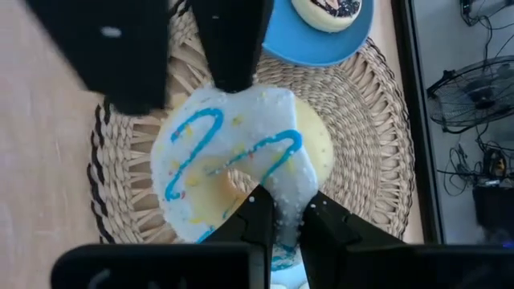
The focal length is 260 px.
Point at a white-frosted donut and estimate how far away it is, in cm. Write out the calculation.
Pixel: (254, 132)
Opposite edges: (155, 141), (317, 189)
Apparent size = √((317 − 155)² + (189 − 141)²) = 169 px
Actual size ≈ 5.5 cm
Distance = focal length × actual size ÷ apparent size = 260 × 5.5 ÷ 169 = 8.5 cm
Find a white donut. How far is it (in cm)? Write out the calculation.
Pixel: (329, 15)
Opposite edges: (300, 16), (356, 16)
Apparent size = 356 − 300 = 56 px
Actual size ≈ 6.0 cm
Distance = focal length × actual size ÷ apparent size = 260 × 6.0 ÷ 56 = 27.9 cm
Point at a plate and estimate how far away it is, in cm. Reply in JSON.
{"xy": [306, 46], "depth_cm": 25.9}
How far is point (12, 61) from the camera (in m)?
0.182
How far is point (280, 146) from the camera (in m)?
0.079
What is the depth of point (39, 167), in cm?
18.5
